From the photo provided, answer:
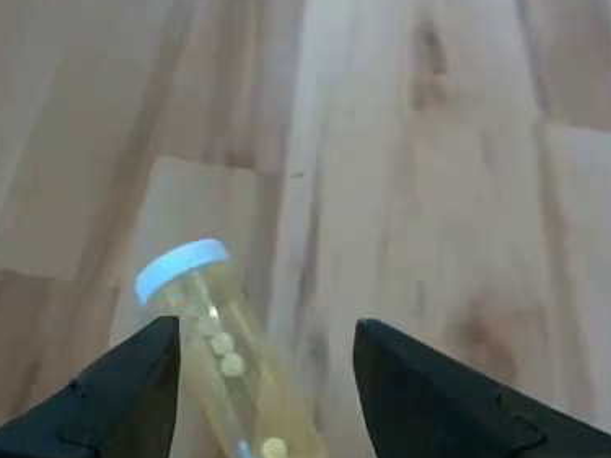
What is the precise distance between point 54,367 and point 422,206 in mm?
123

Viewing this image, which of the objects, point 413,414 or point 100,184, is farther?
point 100,184

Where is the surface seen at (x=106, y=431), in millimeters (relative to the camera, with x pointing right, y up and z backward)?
(-23, -23, -57)

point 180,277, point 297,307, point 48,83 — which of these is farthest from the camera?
point 48,83

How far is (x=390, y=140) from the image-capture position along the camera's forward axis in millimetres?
191

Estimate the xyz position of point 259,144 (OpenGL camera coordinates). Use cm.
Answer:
(-1.6, 2.9, -18.0)

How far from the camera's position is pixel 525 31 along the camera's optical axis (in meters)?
0.23

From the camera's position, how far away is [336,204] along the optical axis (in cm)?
17.4

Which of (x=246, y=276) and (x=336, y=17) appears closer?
(x=246, y=276)

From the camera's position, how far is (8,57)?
0.588ft

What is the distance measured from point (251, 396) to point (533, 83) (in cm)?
16.2

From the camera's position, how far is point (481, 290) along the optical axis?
6.63 inches

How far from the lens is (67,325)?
0.453 ft

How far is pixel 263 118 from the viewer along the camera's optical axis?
186 mm

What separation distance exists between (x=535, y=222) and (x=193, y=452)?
0.13 metres

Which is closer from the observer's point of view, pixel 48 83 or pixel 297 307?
pixel 297 307

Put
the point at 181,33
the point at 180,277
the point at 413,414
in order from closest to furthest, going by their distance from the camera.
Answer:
the point at 413,414 → the point at 180,277 → the point at 181,33

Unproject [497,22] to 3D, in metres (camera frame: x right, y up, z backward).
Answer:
(0.077, 0.084, -0.231)

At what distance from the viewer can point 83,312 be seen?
14.1 cm

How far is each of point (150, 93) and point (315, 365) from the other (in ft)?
0.36

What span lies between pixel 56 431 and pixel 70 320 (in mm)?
91

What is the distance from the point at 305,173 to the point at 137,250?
0.199 feet

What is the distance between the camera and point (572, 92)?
21.8 centimetres
